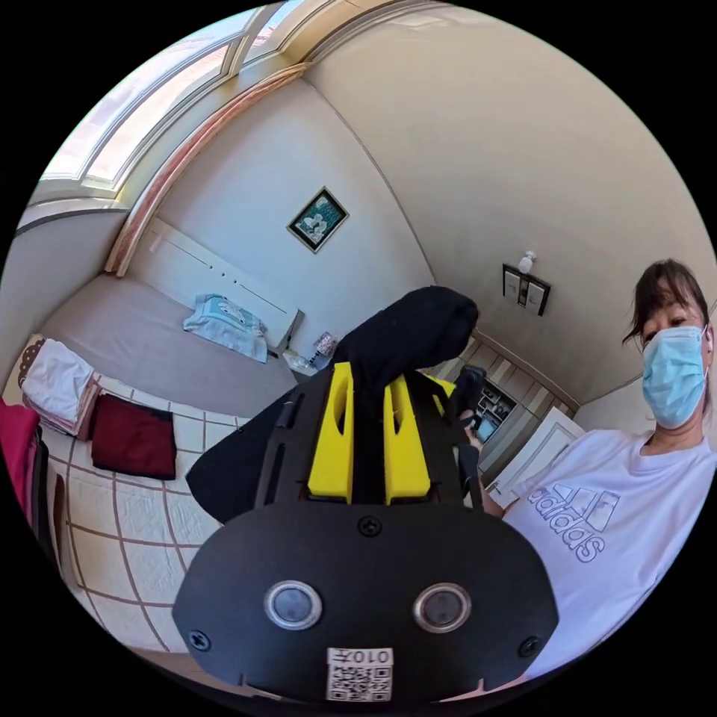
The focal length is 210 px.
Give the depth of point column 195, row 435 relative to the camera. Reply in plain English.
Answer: 2.6 feet, roughly.
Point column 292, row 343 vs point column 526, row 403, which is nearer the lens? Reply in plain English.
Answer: Point column 292, row 343 is closer to the camera.
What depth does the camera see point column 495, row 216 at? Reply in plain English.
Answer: Depth: 5.4 feet.
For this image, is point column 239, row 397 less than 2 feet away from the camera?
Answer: No.
